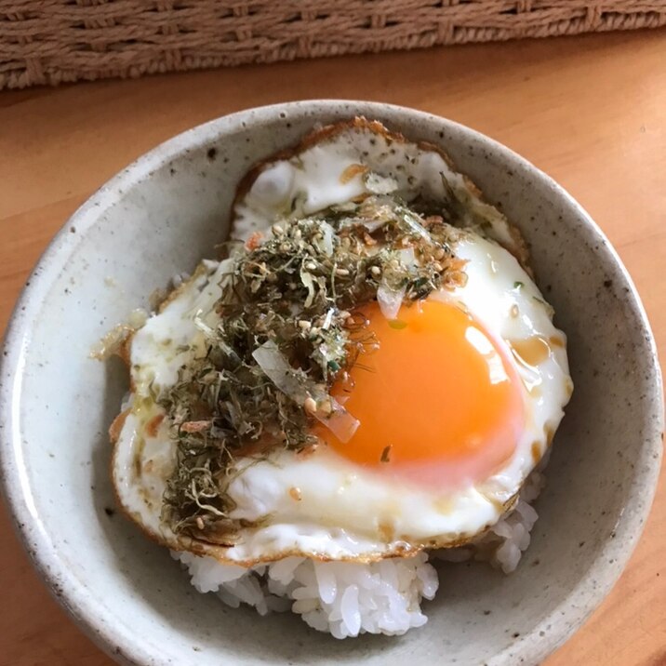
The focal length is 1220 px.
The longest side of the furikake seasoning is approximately 0.074m.
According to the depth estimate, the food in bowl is 0.225m from the camera.
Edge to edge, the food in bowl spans 0.093m.
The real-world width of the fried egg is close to 0.085m.
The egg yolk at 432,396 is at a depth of 0.226m.
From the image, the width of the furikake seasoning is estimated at 0.044m.
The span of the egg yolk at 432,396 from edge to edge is 0.039m.
